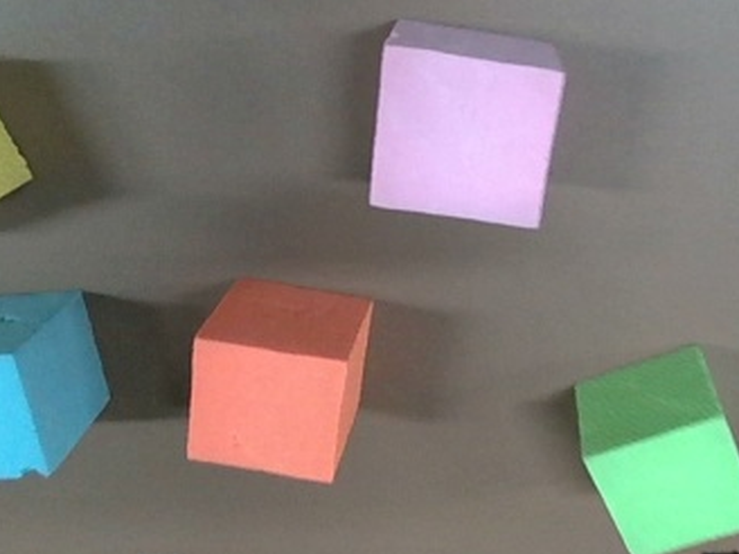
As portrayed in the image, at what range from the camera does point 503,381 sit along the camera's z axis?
1.346 feet

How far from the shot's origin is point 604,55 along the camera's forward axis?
0.341 metres

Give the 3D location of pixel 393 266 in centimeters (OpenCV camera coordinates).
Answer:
(1.2, -0.5, 39.5)

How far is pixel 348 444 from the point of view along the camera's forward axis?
0.438m

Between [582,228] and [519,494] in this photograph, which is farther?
[519,494]

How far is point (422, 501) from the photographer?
1.463ft

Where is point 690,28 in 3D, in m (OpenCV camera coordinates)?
(0.128, -0.100, 0.331)

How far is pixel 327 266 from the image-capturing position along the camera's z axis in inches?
15.74

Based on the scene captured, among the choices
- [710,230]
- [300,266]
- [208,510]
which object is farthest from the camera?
[208,510]

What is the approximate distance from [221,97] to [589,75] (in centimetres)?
15.3

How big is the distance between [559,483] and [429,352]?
0.097 m

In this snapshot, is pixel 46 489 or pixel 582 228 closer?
pixel 582 228

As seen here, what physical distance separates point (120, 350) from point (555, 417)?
209mm

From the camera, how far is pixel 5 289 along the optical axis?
431 mm

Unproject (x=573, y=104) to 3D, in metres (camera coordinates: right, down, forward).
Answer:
(0.084, -0.071, 0.351)

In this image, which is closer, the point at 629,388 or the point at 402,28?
the point at 402,28

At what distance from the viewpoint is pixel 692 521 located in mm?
357

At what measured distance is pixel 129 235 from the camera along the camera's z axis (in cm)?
40.9

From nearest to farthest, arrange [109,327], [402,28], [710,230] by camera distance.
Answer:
[402,28]
[710,230]
[109,327]

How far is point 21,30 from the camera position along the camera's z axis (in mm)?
377

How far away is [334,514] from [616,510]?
0.514 ft

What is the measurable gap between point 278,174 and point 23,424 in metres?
0.146

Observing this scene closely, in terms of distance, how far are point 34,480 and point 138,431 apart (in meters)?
0.066
